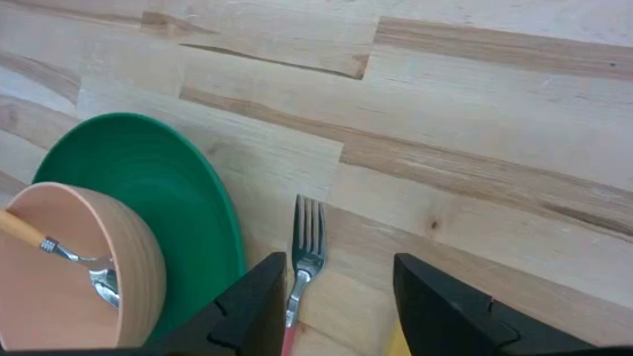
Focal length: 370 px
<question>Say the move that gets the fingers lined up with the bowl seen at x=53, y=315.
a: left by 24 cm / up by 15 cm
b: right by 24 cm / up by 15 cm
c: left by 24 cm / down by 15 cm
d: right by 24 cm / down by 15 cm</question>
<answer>c</answer>
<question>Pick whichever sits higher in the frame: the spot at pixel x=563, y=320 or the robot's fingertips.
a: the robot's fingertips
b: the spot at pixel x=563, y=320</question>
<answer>a</answer>
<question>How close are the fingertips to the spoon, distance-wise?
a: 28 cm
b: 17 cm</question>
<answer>a</answer>
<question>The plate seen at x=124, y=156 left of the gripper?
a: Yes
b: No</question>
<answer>a</answer>
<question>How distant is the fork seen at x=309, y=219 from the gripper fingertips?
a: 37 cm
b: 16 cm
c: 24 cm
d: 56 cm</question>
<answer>b</answer>
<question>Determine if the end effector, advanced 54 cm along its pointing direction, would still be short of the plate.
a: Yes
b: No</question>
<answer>b</answer>
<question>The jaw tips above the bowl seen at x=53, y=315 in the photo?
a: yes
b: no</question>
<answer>a</answer>
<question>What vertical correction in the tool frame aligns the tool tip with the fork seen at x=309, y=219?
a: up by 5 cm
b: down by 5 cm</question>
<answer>b</answer>
